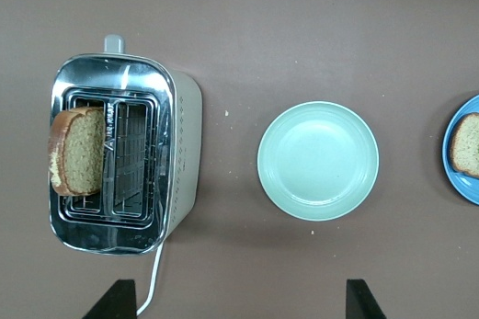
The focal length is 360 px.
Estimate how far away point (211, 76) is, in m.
0.597
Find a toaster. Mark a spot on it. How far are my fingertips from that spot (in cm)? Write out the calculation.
Where the fingertips would meet: pixel (242, 286), depth ≈ 16.4 cm
Toaster: pixel (150, 101), depth ≈ 42.0 cm
Forward = object depth - fingertip depth = 42.0 - 16.4 = 25.6 cm
Right of the fingertips ≈ -12.5 cm
Down from the fingertips ≈ -12.2 cm
Straight-line distance = √(forward² + right² + down²) = √(25.6² + (-12.5)² + (-12.2)²) = 31.0 cm
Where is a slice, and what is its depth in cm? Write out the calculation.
Position in the image: (76, 133)
Edge pixels: (76, 108), (76, 195)
Span in pixels = 195 - 108 = 87 px
True span ≈ 10.2 cm
Depth = focal length · true span / span in pixels = 360 · 10.2 / 87 = 42.2 cm
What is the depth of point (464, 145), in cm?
57.8
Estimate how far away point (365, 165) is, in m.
0.592
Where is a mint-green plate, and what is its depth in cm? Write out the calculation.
Position in the image: (318, 152)
Edge pixels: (275, 203), (360, 118)
Span in pixels = √((360 - 275)² + (203 - 118)²) = 120 px
True span ≈ 19.8 cm
Depth = focal length · true span / span in pixels = 360 · 19.8 / 120 = 59.4 cm
